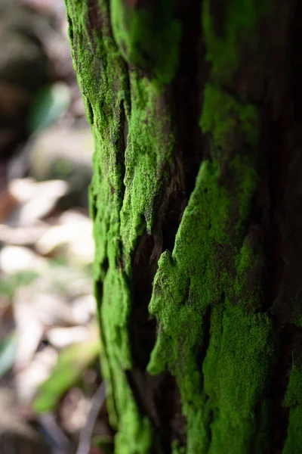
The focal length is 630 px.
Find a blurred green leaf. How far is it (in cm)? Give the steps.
Position in the image: (66, 374)
Edges: (35, 411), (97, 336)
Span in the image = √((97 - 35)² + (411 - 336)²) = 97 px
True span ≈ 7.5 cm
Distance from the camera = focal length · true span / span in the image = 630 · 7.5 / 97 = 48.7 cm
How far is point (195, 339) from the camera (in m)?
0.293
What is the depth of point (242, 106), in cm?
23.2
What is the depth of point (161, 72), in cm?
23.7
